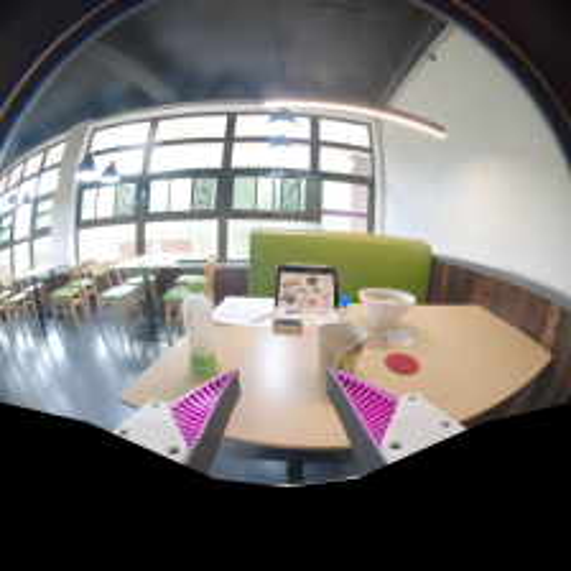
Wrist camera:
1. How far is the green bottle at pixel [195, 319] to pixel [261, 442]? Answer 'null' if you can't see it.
My estimate is 0.23 m.
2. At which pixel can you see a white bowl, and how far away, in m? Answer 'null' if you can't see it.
[386, 309], 0.63 m
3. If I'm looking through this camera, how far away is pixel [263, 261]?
Roughly 1.43 m from the viewpoint.
